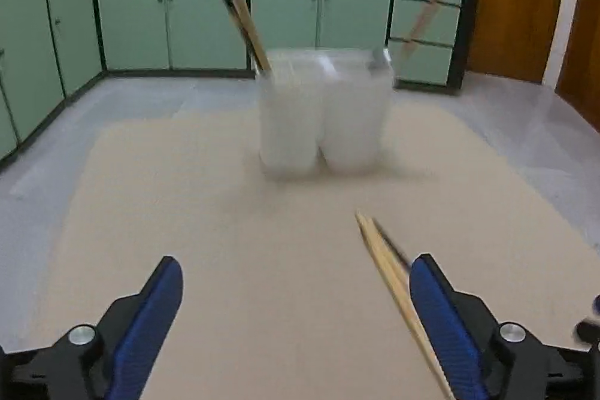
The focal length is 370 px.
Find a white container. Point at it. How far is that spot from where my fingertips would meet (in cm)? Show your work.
Where the fingertips would meet: pixel (294, 256), depth ~ 13.1 cm
White container: pixel (360, 79), depth ~ 36.5 cm
Ahead = object depth - fingertip depth = 36.5 - 13.1 = 23.4 cm
Right of the fingertips ~ 6.7 cm
Down from the fingertips ~ -11.8 cm
Total distance = sqrt(ahead**2 + right**2 + down**2) = sqrt(23.4**2 + 6.7**2 + (-11.8)**2) = 27.0 cm
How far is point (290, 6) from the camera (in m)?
1.758
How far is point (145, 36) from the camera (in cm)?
189.7
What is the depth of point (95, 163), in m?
0.425
